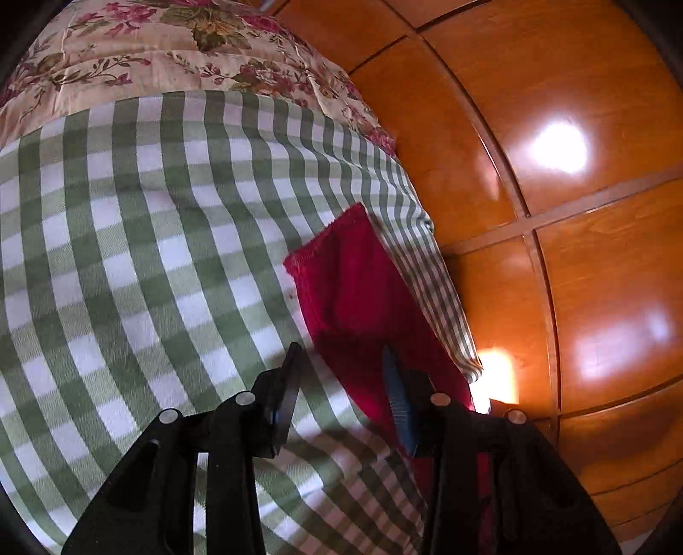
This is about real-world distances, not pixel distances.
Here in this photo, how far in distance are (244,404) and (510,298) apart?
1.579ft

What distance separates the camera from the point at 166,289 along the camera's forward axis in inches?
3.87

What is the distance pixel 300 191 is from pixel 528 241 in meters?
0.393

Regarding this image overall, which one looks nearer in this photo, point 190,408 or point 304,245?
point 190,408

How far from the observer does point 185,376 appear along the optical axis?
95 millimetres

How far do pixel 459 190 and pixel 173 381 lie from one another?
1.520 feet

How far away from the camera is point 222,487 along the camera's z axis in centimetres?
4.2

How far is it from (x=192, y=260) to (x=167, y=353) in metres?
0.045

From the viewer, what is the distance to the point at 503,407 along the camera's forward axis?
475mm

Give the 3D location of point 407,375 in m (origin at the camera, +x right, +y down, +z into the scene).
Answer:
(0.026, 0.035, 0.092)

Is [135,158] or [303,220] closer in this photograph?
[135,158]

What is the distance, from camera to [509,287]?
40.5 centimetres

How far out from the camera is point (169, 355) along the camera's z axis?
3.64 inches

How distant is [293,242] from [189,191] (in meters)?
0.073

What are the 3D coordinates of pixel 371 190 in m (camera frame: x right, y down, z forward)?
(0.034, -0.096, 0.259)

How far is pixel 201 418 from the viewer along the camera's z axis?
6.8cm

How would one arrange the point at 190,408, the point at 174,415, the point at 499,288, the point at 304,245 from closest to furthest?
the point at 174,415, the point at 190,408, the point at 304,245, the point at 499,288

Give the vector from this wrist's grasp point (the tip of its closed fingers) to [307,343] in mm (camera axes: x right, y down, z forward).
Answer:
(-18, 0, 21)

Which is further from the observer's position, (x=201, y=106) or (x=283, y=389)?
(x=201, y=106)

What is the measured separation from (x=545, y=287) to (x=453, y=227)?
20.7 cm

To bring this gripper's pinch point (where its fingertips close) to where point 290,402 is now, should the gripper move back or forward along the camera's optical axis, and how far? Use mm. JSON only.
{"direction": "back", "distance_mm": 39}

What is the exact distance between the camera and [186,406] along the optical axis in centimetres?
9.1

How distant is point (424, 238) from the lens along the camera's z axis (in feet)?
1.161

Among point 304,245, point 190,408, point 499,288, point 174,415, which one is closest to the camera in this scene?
point 174,415

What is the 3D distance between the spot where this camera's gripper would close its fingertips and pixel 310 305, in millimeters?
37

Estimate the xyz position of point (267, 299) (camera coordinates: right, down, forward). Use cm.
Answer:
(-3.9, 0.9, 13.8)

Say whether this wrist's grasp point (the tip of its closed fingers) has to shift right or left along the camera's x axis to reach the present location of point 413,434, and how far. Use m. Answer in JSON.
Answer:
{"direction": "right", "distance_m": 0.023}
